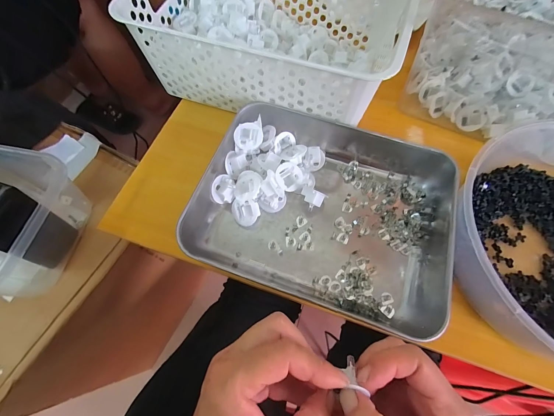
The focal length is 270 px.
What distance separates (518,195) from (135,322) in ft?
1.987

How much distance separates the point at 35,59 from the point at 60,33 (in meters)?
0.086

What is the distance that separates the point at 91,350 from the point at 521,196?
60.8 centimetres

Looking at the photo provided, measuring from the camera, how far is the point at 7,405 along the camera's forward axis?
0.954 feet

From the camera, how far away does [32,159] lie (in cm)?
33.0

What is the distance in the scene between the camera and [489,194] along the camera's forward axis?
30.0cm

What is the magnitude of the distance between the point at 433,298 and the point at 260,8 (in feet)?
1.381

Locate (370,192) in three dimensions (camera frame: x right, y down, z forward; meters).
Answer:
(0.112, -0.019, 0.318)

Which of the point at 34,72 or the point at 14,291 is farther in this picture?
the point at 34,72

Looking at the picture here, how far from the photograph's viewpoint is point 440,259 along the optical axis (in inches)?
10.07

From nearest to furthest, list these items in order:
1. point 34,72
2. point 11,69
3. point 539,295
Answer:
point 539,295
point 11,69
point 34,72

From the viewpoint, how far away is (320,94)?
0.280 m

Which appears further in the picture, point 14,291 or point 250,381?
point 14,291

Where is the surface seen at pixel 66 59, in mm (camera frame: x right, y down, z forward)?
(-485, -340, 612)

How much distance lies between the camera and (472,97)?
35.5cm

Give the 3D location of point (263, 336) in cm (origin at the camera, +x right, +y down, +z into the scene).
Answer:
(-0.8, 8.3, 17.3)

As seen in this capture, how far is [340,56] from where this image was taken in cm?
38.0

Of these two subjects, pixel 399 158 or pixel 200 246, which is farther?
pixel 399 158

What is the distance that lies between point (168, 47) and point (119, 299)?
35.4 centimetres

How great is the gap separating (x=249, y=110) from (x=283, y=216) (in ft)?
0.423

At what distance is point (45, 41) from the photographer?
547mm

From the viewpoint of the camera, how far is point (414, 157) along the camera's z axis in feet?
1.028

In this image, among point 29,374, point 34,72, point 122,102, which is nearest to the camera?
point 29,374
